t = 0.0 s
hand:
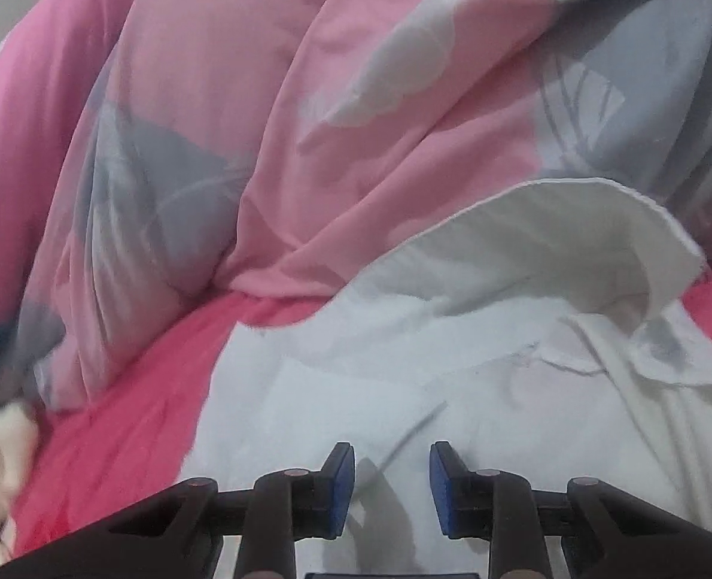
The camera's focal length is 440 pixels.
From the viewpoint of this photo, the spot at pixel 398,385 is 17.1 cm away.
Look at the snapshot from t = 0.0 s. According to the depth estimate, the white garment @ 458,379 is 16.0 cm from the camera.
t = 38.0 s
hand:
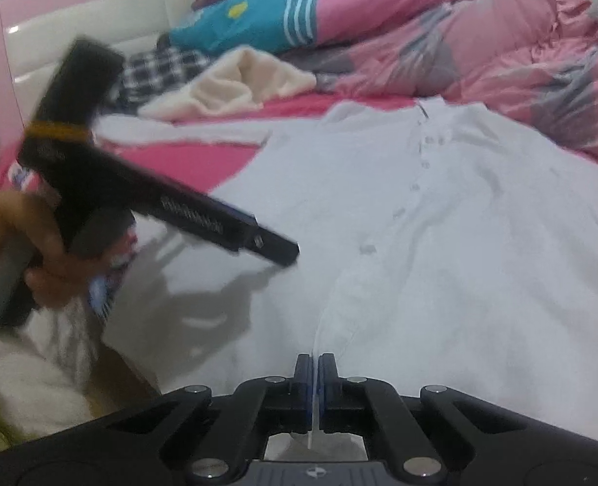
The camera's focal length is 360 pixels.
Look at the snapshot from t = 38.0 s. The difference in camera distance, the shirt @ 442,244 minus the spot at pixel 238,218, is 8.4 cm.
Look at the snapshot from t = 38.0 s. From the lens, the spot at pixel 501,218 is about 29.3 cm away.
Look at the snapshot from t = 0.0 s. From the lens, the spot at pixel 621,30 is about 10.8 cm away.
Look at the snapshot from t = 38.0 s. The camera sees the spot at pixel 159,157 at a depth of 50.7 cm.
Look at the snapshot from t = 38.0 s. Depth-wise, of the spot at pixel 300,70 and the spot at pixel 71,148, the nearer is the spot at pixel 71,148.
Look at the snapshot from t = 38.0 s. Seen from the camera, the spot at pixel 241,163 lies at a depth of 44.9 cm.
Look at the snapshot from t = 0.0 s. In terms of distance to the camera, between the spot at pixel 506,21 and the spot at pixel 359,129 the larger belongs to the spot at pixel 359,129.
